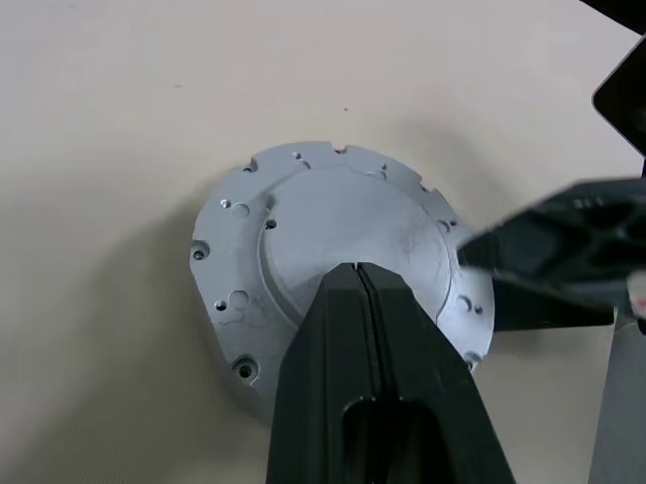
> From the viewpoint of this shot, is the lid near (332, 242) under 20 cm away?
Yes
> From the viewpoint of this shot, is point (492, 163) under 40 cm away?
Yes
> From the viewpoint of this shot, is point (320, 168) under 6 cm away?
No
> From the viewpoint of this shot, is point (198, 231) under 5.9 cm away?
No
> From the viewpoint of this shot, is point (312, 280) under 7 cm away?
No
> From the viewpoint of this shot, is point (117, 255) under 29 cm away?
Yes
